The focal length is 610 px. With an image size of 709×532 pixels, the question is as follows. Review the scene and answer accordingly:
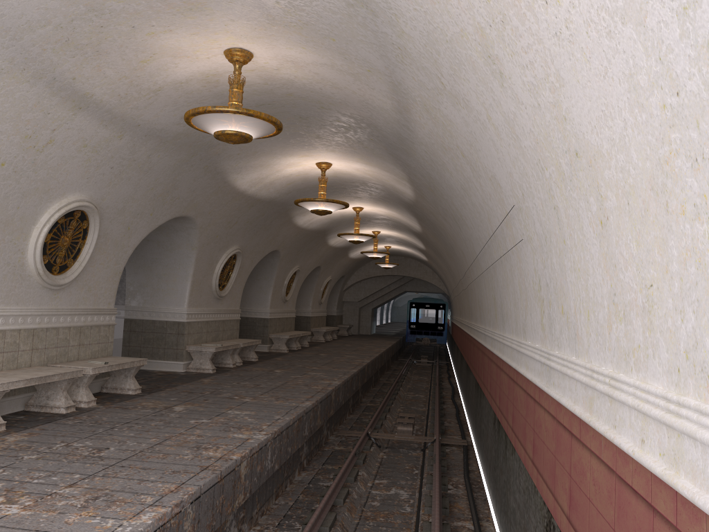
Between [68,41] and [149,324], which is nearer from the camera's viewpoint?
[68,41]

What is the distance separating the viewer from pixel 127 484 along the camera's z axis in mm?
4670

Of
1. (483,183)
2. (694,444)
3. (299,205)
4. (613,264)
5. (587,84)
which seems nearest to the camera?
(694,444)

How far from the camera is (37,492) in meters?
4.39

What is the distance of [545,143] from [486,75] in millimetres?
723

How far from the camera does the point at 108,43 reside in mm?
5799

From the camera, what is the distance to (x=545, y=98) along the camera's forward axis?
2.69m

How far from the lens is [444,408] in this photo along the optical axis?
15611mm

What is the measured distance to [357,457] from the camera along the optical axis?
9.64 meters

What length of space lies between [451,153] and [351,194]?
830cm

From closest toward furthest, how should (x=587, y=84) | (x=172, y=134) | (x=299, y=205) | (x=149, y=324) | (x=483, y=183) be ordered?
(x=587, y=84), (x=483, y=183), (x=172, y=134), (x=299, y=205), (x=149, y=324)

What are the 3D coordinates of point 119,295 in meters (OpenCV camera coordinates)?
(-4.70, 0.59, 12.27)

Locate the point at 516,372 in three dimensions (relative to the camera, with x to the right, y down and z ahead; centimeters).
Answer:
(141, 92, 532)

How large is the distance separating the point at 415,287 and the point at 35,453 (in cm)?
2765

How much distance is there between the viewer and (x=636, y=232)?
2.01 m

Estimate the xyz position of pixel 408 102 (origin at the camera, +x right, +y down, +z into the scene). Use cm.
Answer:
(52, -156, 584)

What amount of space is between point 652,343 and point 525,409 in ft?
9.71

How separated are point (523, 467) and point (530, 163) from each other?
309cm

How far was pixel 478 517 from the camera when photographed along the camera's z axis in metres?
7.40

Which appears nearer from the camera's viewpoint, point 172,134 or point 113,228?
point 172,134

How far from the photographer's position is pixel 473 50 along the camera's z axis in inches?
133

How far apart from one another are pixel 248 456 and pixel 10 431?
98.1 inches
